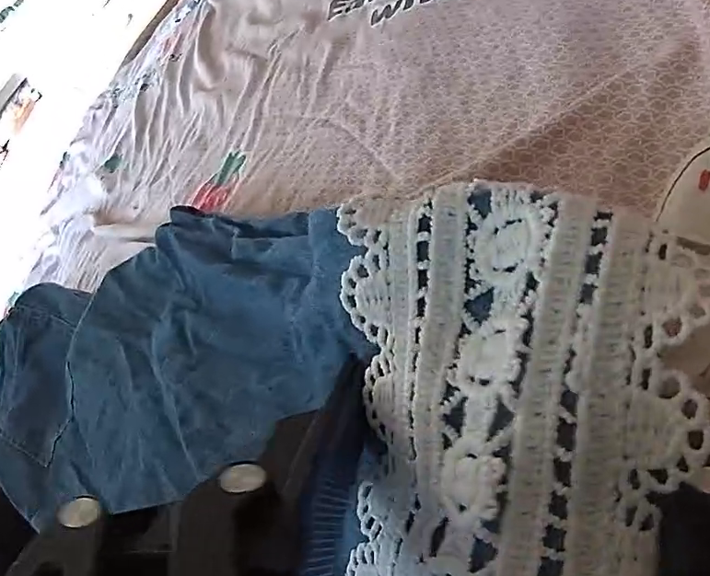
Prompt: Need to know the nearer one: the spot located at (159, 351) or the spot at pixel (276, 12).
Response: spot located at (159, 351)

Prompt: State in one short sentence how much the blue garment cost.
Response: I can't tell the garment's price from the photo.

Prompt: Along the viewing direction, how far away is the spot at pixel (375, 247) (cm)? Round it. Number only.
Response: 12

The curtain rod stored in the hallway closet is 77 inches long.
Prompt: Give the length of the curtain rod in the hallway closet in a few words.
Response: 77 inches

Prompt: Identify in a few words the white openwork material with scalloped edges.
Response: Crochet-style lace

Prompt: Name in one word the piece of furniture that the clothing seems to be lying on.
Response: Bed

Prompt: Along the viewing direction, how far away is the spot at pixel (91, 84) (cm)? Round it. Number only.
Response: 158

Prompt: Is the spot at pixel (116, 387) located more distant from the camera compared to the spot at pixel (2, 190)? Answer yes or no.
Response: No

